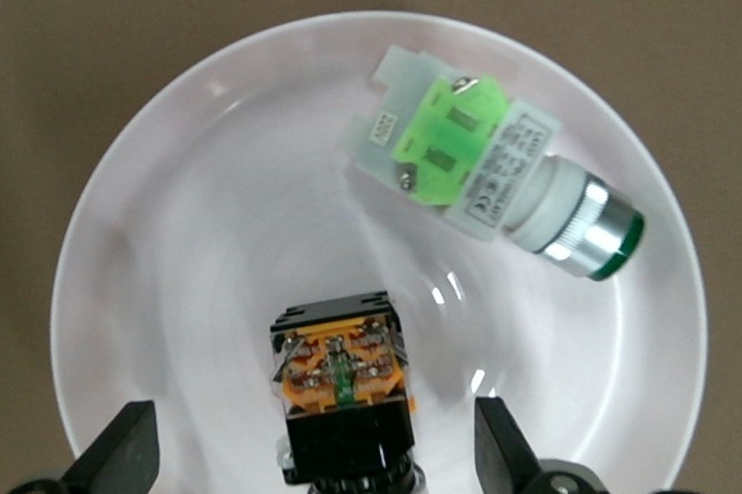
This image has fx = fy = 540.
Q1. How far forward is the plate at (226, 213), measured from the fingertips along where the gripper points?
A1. 10 millimeters

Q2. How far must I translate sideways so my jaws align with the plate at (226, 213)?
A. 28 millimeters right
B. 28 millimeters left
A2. B. 28 millimeters left

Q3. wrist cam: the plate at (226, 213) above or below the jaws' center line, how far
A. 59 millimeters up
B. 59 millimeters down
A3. A. 59 millimeters up

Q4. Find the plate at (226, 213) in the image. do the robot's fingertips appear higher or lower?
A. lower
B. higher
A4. A. lower

